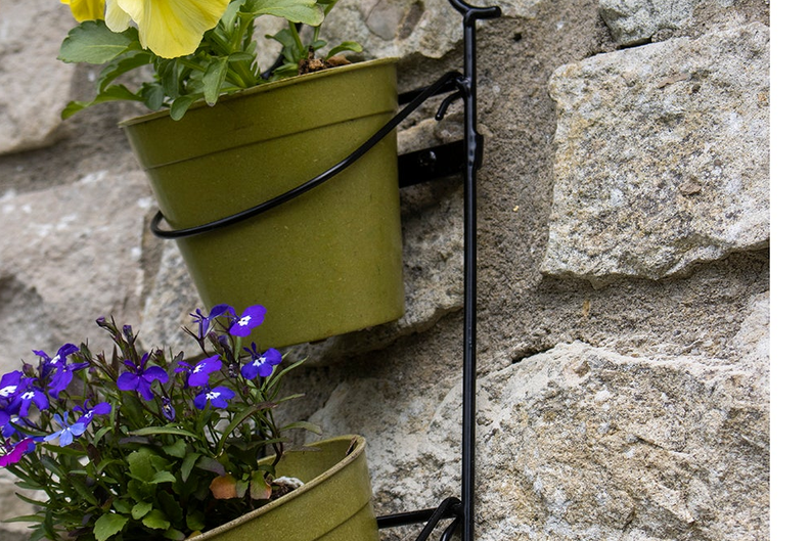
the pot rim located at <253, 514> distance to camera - 27.4 inches.
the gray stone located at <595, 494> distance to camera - 29.2 inches.
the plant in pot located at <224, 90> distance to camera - 29.4 inches.
